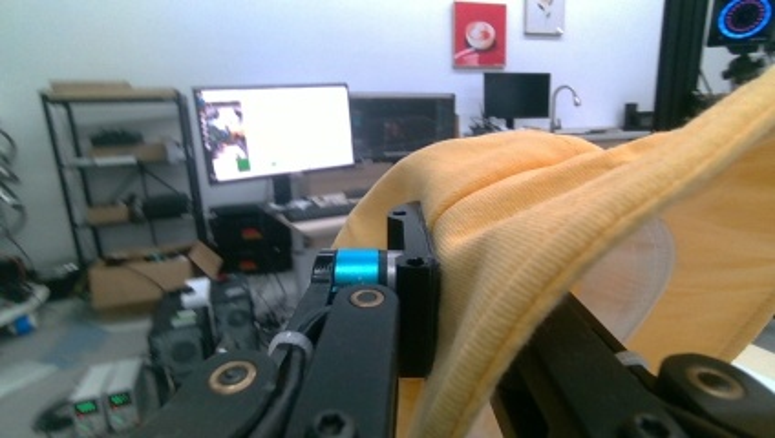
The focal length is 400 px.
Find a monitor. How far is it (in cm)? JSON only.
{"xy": [514, 90], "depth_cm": 324.2}
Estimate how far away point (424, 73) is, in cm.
321.0
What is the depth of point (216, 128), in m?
1.483
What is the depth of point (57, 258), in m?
2.523
